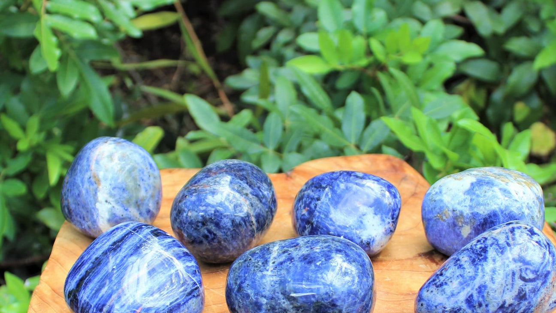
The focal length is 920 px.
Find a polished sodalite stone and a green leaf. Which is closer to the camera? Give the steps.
Polished sodalite stone: at (493, 285), depth: about 39.2 cm
Green leaf: at (97, 93), depth: about 56.9 cm
Comparison: 39.2 < 56.9
Closer to the camera: polished sodalite stone
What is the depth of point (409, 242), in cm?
46.8
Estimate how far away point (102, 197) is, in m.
0.45
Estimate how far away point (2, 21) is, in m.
0.53
